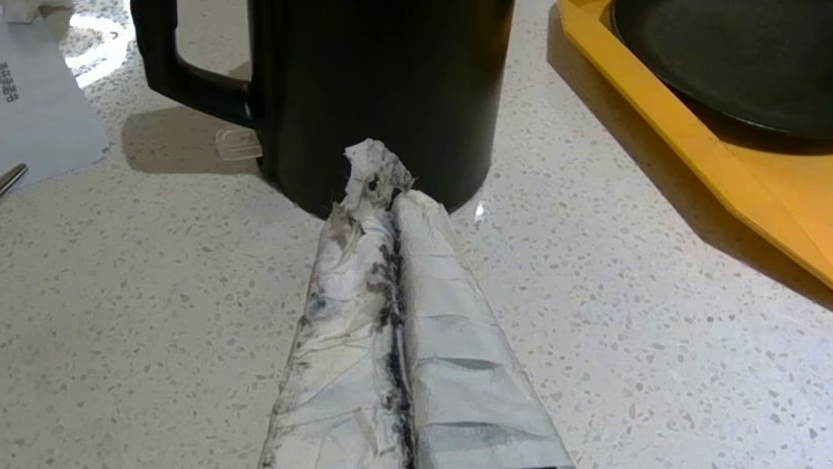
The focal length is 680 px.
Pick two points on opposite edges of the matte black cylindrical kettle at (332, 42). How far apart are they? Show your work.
Actual span ≈ 17.6 cm
Edges: (136, 42), (508, 42)
Apparent span = 508 − 136 = 372 px
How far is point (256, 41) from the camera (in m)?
0.334
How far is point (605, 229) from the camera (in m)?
0.372
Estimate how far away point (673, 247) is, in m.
0.364
